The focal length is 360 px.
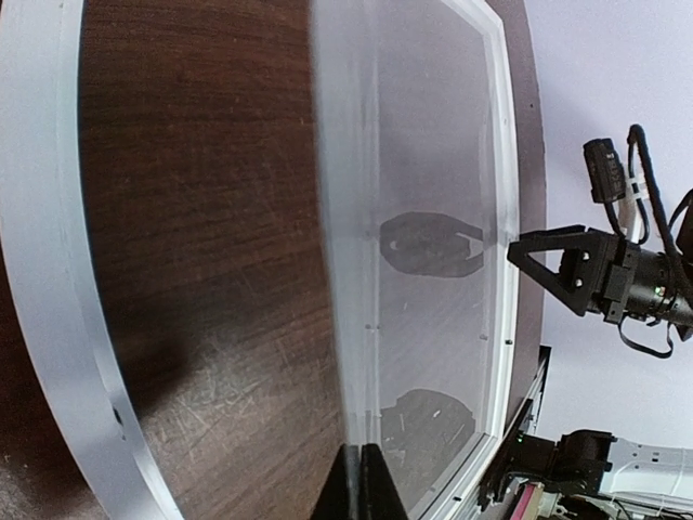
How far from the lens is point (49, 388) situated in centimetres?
6.6

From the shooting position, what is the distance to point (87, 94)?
68 millimetres

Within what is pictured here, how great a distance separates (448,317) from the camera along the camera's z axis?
230 millimetres

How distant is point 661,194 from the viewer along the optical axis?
1.337 ft

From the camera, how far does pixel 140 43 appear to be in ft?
0.25

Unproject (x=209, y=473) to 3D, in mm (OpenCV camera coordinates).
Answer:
(-51, 71, 106)

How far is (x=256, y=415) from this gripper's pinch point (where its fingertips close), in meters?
0.05

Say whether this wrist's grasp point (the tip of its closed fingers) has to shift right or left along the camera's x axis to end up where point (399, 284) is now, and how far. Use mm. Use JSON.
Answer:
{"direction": "right", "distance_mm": 20}

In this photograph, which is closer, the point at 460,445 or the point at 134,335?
the point at 134,335

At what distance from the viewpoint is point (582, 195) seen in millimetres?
493

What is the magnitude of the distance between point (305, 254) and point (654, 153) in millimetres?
559

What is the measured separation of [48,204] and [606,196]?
1.070 feet

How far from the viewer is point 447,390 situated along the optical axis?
0.24 meters

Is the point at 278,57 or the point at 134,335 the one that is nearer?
the point at 134,335

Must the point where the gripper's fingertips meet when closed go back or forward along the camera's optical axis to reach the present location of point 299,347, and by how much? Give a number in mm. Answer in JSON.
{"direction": "forward", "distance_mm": 43}

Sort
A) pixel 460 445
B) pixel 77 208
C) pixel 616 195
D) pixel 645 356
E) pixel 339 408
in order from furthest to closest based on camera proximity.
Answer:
pixel 645 356
pixel 460 445
pixel 616 195
pixel 339 408
pixel 77 208

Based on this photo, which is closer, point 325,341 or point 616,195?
point 325,341

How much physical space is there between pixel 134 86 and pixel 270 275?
0.246 feet

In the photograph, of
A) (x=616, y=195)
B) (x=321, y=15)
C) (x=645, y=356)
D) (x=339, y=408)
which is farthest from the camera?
(x=645, y=356)

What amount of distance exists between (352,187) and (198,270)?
73 millimetres

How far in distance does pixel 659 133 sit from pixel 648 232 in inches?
12.08

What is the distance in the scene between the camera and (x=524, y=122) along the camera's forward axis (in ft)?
1.19

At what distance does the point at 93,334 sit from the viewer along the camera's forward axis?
7.7cm

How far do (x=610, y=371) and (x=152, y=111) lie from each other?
0.71 meters

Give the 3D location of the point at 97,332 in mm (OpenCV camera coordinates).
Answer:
(-67, 16, 78)

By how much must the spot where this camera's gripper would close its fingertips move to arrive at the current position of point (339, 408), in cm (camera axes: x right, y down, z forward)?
(-0.9, 1.0, 6.4)

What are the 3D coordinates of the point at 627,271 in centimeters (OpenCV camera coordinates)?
(20.1, 0.0, 21.9)
